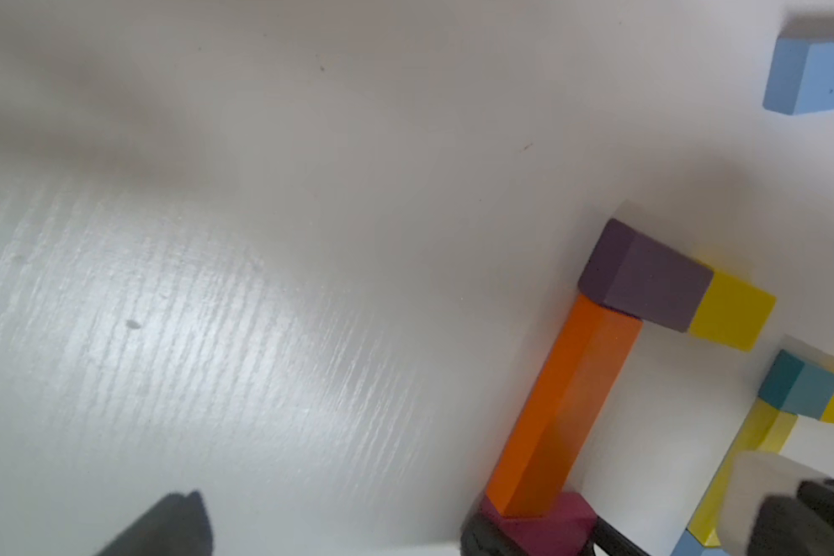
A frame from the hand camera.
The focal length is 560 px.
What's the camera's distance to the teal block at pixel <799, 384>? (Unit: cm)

32.5 cm.

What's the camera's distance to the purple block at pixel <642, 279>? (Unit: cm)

22.0 cm.

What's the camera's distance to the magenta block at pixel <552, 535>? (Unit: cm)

24.1 cm.

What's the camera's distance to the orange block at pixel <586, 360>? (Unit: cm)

22.0 cm.

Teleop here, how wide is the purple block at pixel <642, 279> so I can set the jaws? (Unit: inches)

1.1 in.

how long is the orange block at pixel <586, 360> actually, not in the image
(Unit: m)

0.089 m.

